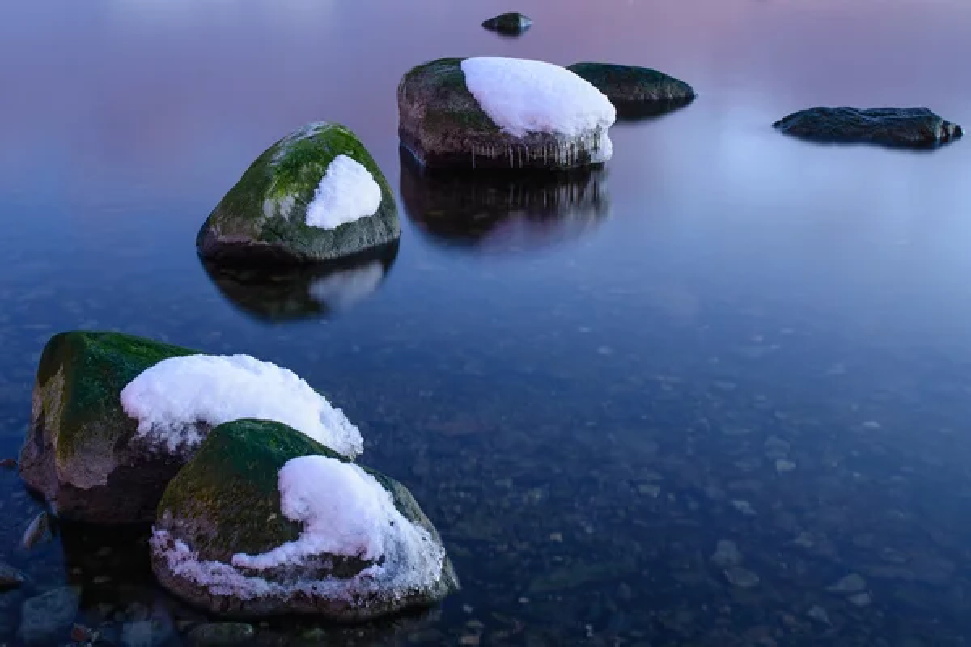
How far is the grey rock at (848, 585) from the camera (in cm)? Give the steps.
Opposite edges: (827, 590), (864, 579)
Actual size ≈ 25.0 cm
Size in pixels = √((864 - 827)² + (590 - 579)²) = 39 px
Focal length ≈ 1090 px
Distance = focal length · actual size / size in pixels = 1090 · 25.0 / 39 = 698.7 cm
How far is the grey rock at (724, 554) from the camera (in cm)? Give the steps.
Opposite edges: (711, 557), (742, 557)
Actual size ≈ 20.7 cm
Size in pixels = 742 - 711 = 31 px
Distance = focal length · actual size / size in pixels = 1090 · 20.7 / 31 = 727.8 cm
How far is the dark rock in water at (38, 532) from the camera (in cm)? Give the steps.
Opposite edges: (47, 511), (22, 547)
Actual size ≈ 29.0 cm
Size in pixels = √((47 - 22)² + (547 - 511)²) = 44 px
Distance = focal length · actual size / size in pixels = 1090 · 29.0 / 44 = 718.4 cm
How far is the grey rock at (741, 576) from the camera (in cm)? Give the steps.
Opposite edges: (723, 571), (758, 582)
Actual size ≈ 24.3 cm
Size in pixels = √((758 - 723)² + (582 - 571)²) = 37 px
Distance = focal length · actual size / size in pixels = 1090 · 24.3 / 37 = 715.9 cm
